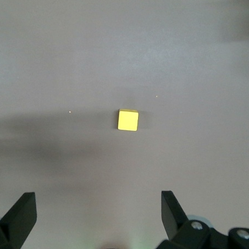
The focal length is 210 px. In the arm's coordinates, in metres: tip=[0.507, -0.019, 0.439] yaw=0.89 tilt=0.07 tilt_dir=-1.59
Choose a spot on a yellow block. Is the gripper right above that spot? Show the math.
Yellow block: at (128, 120)
Spot straight below the gripper: (116, 114)
Offset right in the picture ≈ 0.032 m
Offset up in the picture ≈ -0.011 m
Picture right, in the arm's axes = (cos(yaw), sin(yaw)) = (cos(0.89), sin(0.89)) = (0.629, 0.777)
Picture up, in the arm's axes = (-sin(yaw), cos(yaw)) = (-0.777, 0.629)
Move = offset right × picture right + offset up × picture up = 0.032 × (0.629, 0.777) + (-0.011) × (-0.777, 0.629) = (0.029, 0.018) m
New position = tip + move = (0.507, -0.019) + (0.029, 0.018) = (0.536, -0.001) m
Length of the move = √(0.029² + 0.018²) = 0.034 m
Lined up (within 0.02 m)? 0.034 ≥ 0.02, so no
